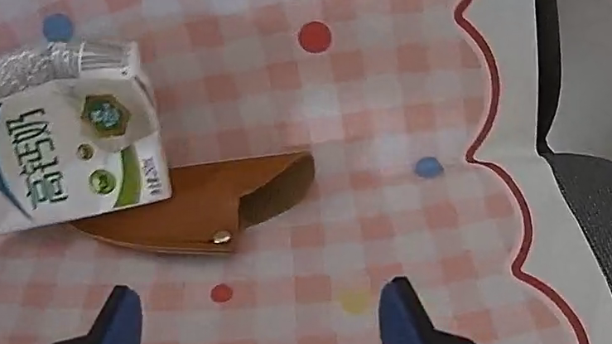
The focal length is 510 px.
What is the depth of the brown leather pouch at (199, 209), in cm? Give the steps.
True size ≈ 11.5 cm
Edge pixels: (71, 227), (304, 196)
Size in pixels = sqrt((304 - 71)^2 + (227 - 196)^2) = 235 px
Distance from the camera = focal length * true size / size in pixels = 510 * 11.5 / 235 = 25.0 cm
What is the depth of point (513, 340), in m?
0.166
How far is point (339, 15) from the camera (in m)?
0.218
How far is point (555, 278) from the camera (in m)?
0.179
